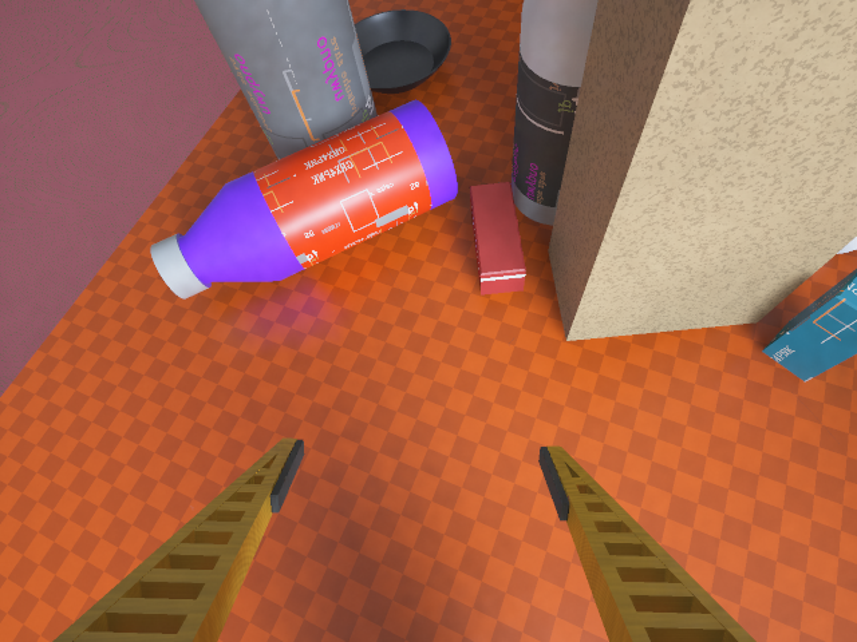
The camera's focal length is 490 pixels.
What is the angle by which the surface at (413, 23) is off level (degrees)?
~49 deg

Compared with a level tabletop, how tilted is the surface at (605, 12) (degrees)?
~90 deg

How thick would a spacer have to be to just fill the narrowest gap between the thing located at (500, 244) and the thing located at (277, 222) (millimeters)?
~7 mm

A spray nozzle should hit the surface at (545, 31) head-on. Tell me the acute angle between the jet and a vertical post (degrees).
~67 deg

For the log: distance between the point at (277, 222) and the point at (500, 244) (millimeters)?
~105 mm

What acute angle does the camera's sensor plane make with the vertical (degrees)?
~64 deg

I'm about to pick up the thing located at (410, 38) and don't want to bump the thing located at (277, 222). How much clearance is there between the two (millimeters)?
~45 mm

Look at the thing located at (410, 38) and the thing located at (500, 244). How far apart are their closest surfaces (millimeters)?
~94 mm

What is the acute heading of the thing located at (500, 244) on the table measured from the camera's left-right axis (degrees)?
~87 deg

